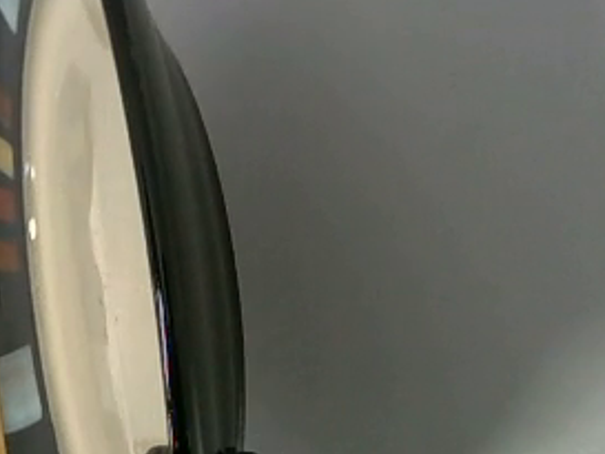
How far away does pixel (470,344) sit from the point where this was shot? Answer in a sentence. Along the camera's viewing axis, pixel (470,344) is 8.1 inches out.
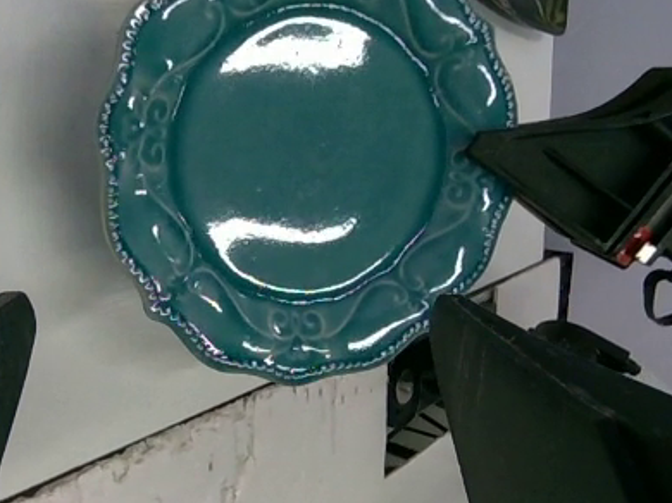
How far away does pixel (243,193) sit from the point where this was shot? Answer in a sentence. Along the camera's viewing axis, pixel (243,193) is 11.4 inches out.
